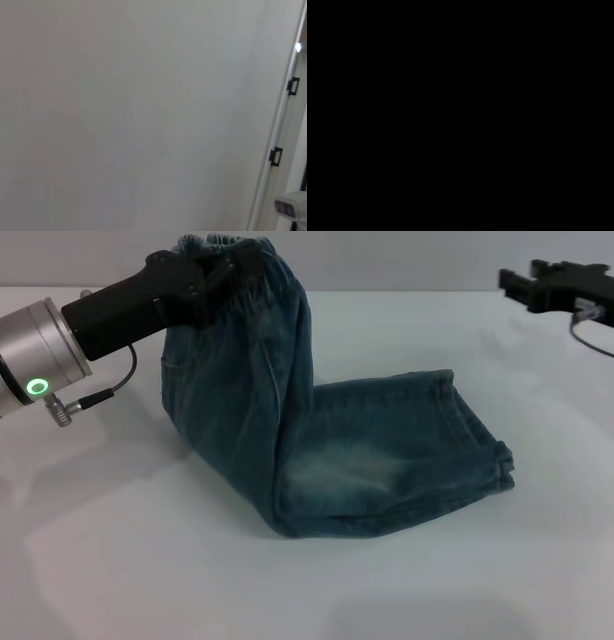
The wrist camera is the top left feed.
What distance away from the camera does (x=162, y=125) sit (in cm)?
57.1

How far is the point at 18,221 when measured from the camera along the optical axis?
1.237 feet

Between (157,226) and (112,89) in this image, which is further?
(157,226)

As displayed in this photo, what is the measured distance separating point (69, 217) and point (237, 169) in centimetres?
64.5

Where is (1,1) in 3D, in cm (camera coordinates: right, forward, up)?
(-14.1, 31.1, 10.6)

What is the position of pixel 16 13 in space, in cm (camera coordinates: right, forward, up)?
(-13.2, 32.3, 9.9)

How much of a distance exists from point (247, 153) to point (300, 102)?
68.5 cm

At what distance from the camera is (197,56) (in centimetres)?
62.5

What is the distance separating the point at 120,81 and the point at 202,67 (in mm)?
241

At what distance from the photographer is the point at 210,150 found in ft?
2.535

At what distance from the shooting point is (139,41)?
0.474 m

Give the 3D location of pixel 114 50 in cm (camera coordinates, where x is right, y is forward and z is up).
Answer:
(-5.2, 43.6, 8.4)

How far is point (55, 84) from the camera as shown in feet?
1.231

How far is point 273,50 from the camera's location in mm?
1032

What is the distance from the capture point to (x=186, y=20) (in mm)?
567

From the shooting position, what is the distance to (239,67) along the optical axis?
2.691 feet

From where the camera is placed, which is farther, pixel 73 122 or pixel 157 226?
pixel 157 226

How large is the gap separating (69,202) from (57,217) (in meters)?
0.022

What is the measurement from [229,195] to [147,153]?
1.658 feet

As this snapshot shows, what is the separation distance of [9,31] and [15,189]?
16.8 cm
